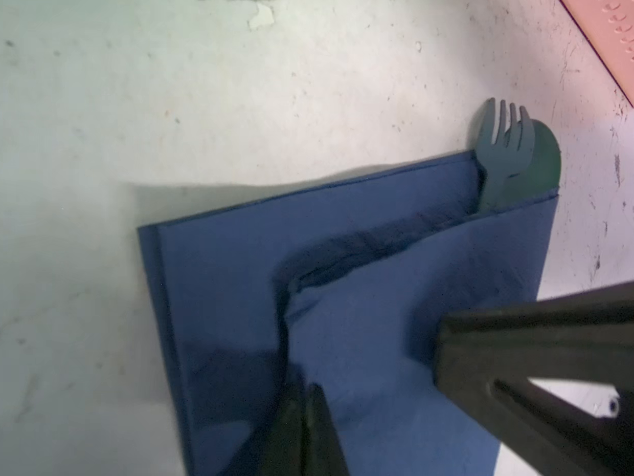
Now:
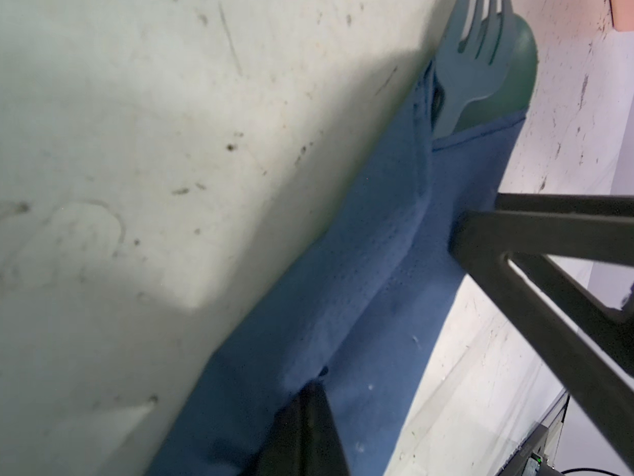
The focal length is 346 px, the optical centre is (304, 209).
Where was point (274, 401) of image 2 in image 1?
moved
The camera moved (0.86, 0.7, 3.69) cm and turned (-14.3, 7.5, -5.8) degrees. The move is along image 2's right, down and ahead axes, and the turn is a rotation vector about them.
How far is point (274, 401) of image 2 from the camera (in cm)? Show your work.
Match in image 1: it moved, so can't triangulate
Depth: about 8.0 cm
